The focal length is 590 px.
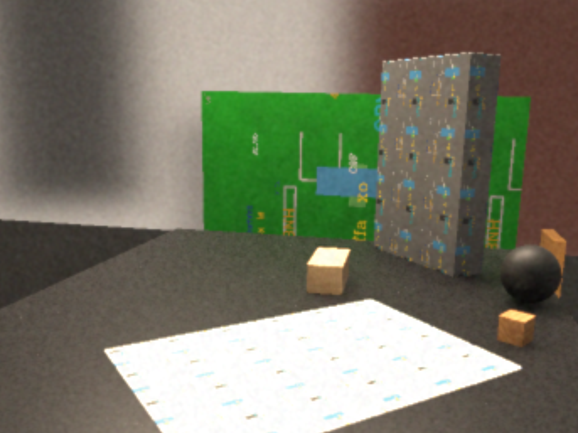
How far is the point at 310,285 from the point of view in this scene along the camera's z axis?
0.69m

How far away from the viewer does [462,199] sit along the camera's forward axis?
0.75 meters

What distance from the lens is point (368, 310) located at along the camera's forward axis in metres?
0.63

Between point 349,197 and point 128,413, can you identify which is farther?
point 349,197

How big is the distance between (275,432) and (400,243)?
0.52 meters

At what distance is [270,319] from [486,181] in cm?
35.3

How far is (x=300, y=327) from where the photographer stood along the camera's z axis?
579 mm

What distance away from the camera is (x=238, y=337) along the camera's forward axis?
55.1 cm

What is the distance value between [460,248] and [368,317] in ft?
0.71

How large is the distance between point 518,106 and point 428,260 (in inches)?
16.19

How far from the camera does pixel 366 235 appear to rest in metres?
1.15

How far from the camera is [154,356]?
20.01 inches

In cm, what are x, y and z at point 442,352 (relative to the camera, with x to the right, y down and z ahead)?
(13.9, 12.3, 52.0)

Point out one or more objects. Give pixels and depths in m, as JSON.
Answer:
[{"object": "box", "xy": [437, 159], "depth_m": 0.780}, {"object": "block", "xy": [327, 272], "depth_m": 0.683}, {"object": "ball", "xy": [531, 273], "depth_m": 0.631}, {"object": "cube", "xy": [516, 327], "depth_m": 0.536}]

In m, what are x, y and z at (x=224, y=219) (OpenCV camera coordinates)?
(-0.129, 0.008, 1.208)

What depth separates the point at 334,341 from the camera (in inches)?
21.45
